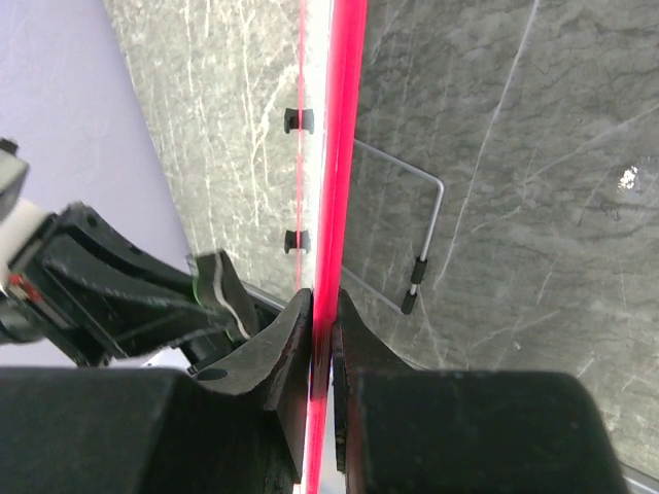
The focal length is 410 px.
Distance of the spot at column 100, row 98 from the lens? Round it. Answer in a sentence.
I'd estimate 0.70m.

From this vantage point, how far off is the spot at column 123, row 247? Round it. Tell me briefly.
Roughly 0.27m from the viewpoint.

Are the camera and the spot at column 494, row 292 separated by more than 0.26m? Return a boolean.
true

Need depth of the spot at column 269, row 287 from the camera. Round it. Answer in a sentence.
The camera is 0.63m from the spot at column 269, row 287.

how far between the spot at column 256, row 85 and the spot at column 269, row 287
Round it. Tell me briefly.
roughly 0.30m

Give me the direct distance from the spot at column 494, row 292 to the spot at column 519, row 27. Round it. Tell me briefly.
~0.19m

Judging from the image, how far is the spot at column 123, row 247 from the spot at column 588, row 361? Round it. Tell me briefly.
Just about 0.33m.

